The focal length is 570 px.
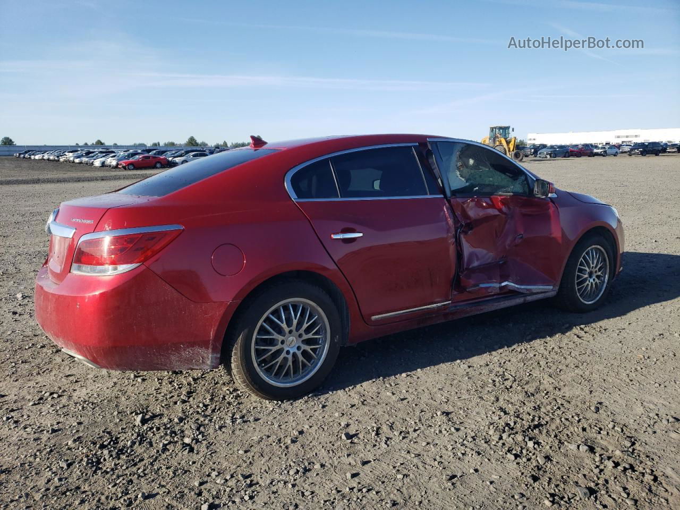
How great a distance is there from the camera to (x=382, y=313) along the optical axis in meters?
4.14

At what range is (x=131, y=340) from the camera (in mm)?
3328

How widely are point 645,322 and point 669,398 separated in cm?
167

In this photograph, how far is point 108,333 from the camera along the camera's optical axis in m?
3.29

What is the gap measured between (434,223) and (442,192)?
0.33 metres

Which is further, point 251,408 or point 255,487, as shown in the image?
point 251,408

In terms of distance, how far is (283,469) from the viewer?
9.69ft

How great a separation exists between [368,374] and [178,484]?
168 cm

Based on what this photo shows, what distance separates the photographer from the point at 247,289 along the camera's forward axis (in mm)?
3490

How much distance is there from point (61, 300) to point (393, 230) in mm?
2196

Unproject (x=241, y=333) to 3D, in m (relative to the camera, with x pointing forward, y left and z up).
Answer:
(3.53, 0.60, -0.48)

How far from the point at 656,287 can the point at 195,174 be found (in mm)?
5187

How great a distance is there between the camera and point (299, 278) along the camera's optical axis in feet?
12.4

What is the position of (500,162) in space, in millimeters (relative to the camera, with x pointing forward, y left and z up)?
(5156, -1439, 833)

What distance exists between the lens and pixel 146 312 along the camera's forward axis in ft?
10.9

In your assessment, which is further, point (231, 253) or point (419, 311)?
point (419, 311)

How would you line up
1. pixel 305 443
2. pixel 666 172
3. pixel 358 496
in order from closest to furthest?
1. pixel 358 496
2. pixel 305 443
3. pixel 666 172

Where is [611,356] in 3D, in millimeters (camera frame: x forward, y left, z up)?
(4391, -2079, -774)

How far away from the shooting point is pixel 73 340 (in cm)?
340

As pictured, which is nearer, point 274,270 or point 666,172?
point 274,270

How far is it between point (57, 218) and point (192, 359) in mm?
1324

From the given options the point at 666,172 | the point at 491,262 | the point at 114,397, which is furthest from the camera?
the point at 666,172

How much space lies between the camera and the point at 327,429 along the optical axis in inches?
133
